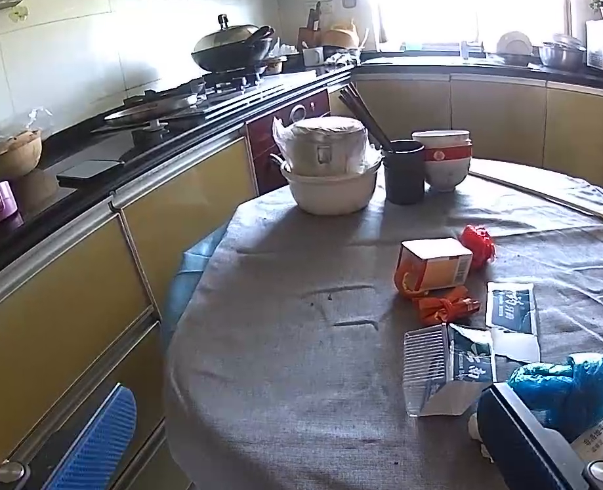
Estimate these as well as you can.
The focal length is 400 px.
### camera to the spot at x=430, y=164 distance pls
That's 27.9 inches.

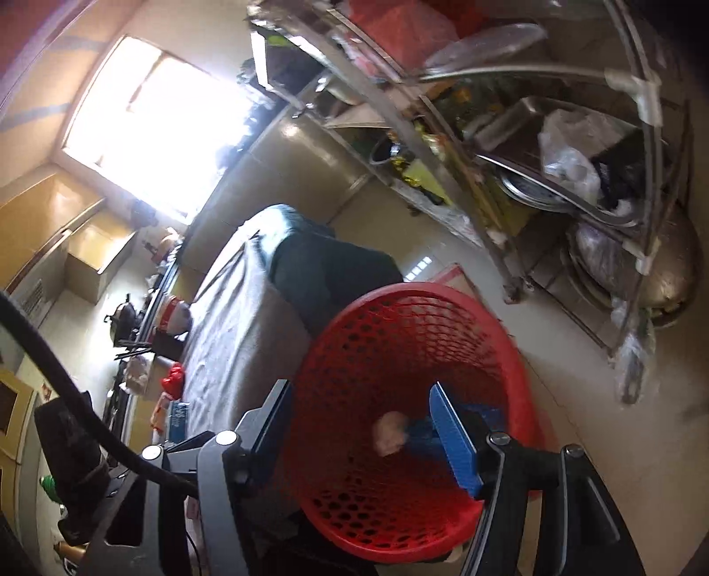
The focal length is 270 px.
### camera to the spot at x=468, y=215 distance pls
That's 19.6 inches.

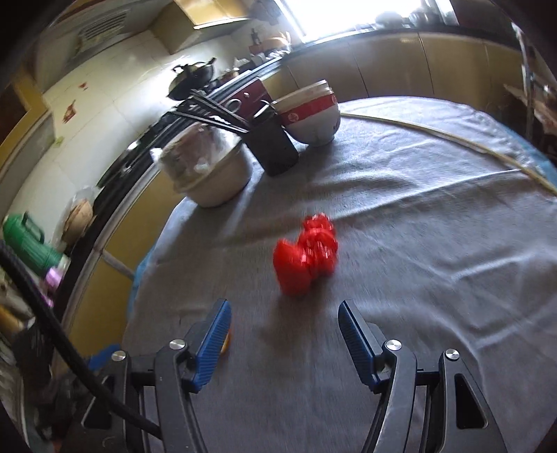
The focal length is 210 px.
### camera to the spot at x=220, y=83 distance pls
That's 37.3 inches.

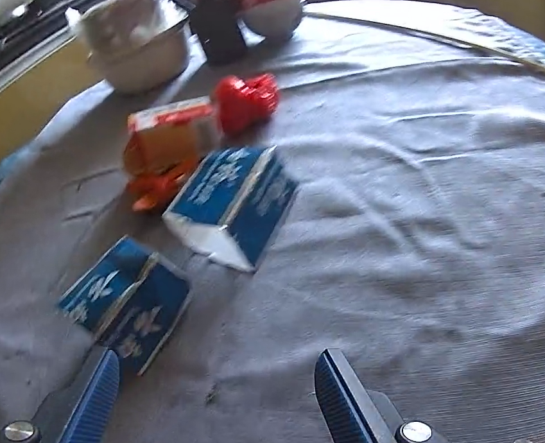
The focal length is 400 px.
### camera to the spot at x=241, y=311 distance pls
That's 9.7 inches.

